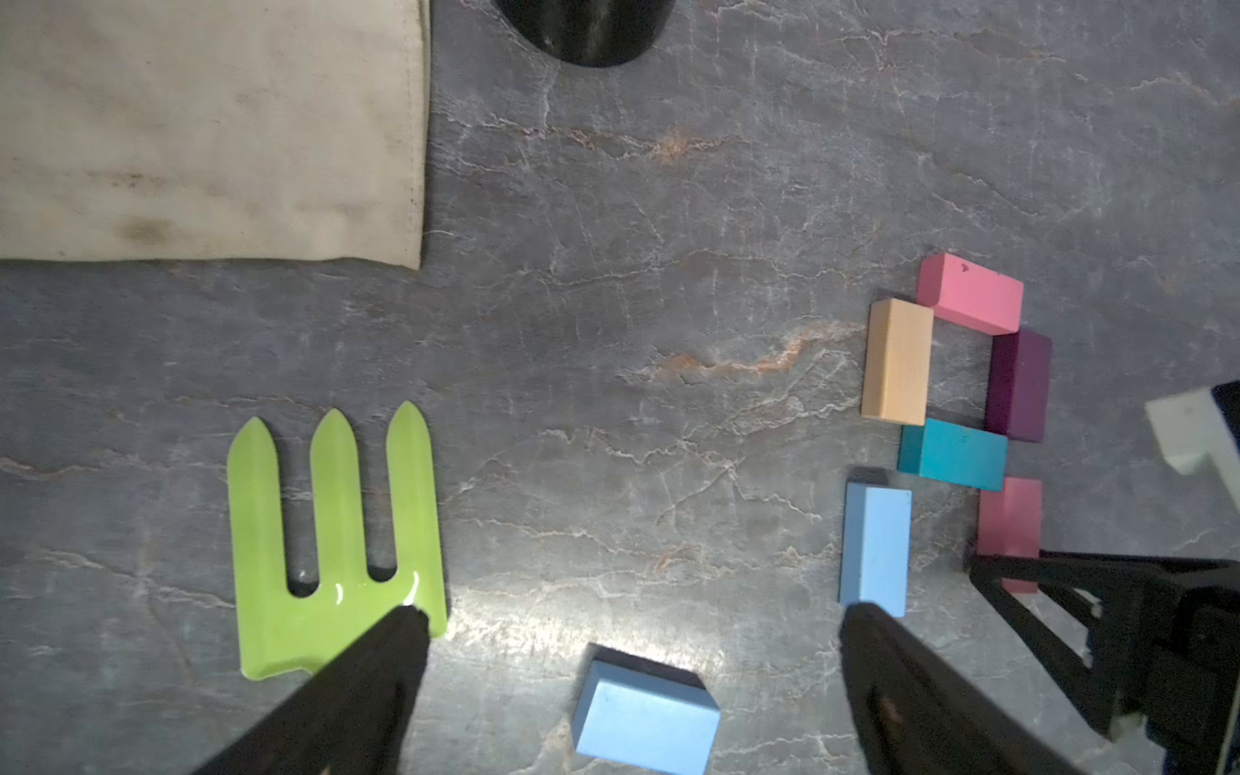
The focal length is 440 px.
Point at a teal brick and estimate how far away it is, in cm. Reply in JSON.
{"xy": [949, 453], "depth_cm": 23.4}
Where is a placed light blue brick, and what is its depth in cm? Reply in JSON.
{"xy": [643, 719], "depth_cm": 18.6}
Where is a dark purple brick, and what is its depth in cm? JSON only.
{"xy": [1018, 391], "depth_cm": 25.0}
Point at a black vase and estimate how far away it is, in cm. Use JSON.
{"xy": [596, 33], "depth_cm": 18.5}
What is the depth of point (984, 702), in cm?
6.5
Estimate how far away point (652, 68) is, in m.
0.211
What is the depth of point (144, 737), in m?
0.153
